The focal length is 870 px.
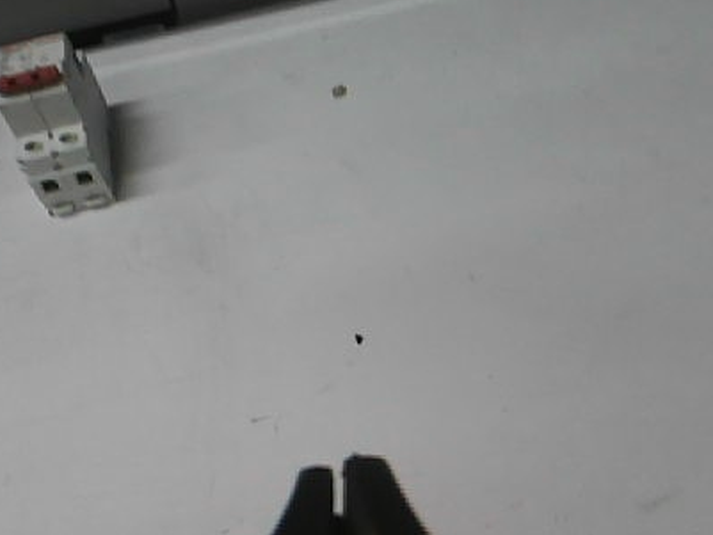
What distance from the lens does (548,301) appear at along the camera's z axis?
0.390 m

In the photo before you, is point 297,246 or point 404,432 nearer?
point 404,432

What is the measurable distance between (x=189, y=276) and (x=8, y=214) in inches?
4.63

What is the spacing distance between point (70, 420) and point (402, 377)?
14.7 cm

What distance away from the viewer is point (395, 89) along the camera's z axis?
1.616ft

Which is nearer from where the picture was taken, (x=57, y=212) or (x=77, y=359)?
(x=77, y=359)

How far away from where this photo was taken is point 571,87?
0.477 m

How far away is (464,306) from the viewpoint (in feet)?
1.290

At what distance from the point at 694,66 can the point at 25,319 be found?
367 millimetres

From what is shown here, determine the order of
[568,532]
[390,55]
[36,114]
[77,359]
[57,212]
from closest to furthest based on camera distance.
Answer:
[568,532], [77,359], [36,114], [57,212], [390,55]

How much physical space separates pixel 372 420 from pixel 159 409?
0.094 metres

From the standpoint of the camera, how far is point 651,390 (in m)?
0.357

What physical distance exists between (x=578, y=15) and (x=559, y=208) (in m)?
0.150

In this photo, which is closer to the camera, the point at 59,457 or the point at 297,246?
the point at 59,457

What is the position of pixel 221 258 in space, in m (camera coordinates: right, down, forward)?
(-0.066, -0.004, 0.428)

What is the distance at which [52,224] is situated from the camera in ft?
1.501

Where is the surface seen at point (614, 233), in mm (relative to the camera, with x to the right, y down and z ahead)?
(119, -16, 410)

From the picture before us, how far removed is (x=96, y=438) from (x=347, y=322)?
0.394 ft

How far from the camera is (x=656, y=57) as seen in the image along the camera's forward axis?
1.583 feet

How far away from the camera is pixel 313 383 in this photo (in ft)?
1.238

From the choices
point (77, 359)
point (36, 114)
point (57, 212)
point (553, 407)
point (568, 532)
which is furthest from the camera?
point (57, 212)

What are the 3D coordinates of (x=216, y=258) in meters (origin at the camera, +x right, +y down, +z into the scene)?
(-0.069, -0.004, 0.429)

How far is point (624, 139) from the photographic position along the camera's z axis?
44.7cm
